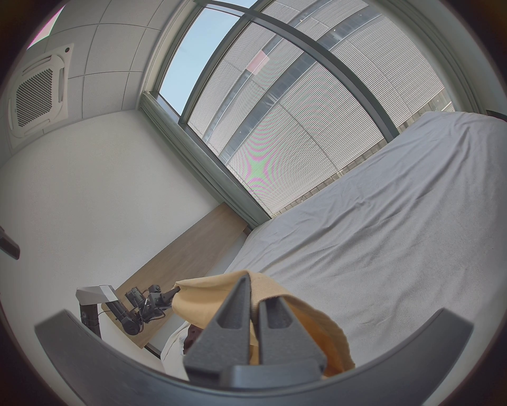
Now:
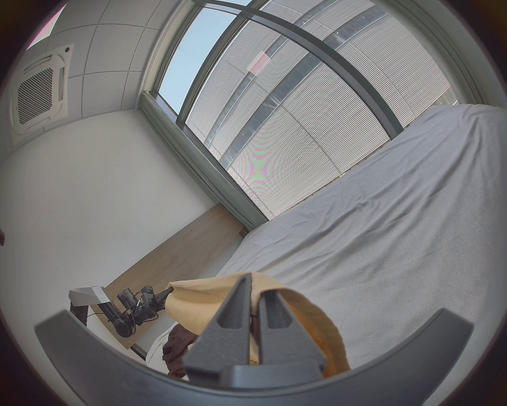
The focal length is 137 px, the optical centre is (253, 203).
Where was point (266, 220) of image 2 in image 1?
[269, 218]
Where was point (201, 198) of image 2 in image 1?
[205, 198]
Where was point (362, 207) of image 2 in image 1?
[360, 207]
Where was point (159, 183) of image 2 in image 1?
[164, 184]
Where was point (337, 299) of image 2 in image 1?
[343, 281]
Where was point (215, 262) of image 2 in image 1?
[222, 259]
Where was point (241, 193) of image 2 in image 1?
[245, 192]
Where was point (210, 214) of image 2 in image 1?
[215, 213]
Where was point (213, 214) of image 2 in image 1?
[218, 213]
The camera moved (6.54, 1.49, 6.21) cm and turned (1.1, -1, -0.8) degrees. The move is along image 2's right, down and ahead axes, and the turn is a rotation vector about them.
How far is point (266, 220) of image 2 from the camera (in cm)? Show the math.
Same point in image 1: (269, 218)
Lens distortion: small
Without the rotation = (269, 218) rotated by (-1.1, 1, 0.8) degrees = (271, 221)
Disparity in x = 271 - 266 = 5 px, too small to triangulate
Depth ≈ 141.1 cm
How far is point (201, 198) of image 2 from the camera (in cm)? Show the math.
Same point in image 1: (205, 198)
Lens distortion: small
Without the rotation = (205, 198) rotated by (-1.1, 1, 0.8) degrees = (208, 200)
Disparity in x = 208 - 201 = 7 px, too small to triangulate
Depth ≈ 149.5 cm
